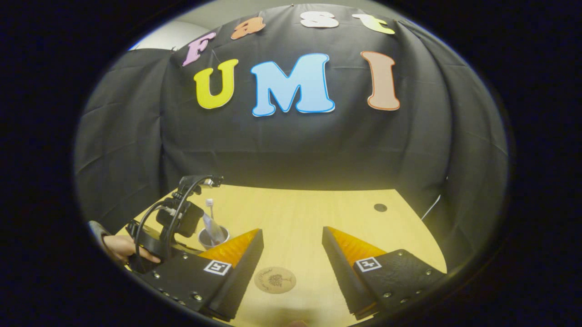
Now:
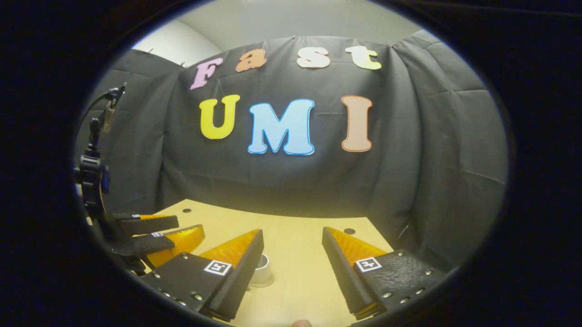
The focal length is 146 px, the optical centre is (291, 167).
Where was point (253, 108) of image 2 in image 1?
[254, 68]
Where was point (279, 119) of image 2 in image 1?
[287, 75]
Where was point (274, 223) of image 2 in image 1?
[290, 200]
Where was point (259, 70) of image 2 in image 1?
[258, 34]
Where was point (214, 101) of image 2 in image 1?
[210, 69]
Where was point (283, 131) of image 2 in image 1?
[294, 87]
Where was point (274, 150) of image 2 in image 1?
[285, 109]
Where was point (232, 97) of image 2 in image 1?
[229, 62]
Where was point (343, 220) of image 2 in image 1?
[370, 193]
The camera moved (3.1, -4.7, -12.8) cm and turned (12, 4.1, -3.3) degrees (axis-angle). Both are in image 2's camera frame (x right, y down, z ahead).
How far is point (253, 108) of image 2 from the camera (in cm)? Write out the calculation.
In image 1: (254, 68)
Lens distortion: too large to triangulate
Depth ≈ 73.6 cm
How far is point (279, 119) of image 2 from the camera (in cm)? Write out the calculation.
In image 1: (287, 75)
Lens distortion: too large to triangulate
Depth ≈ 70.3 cm
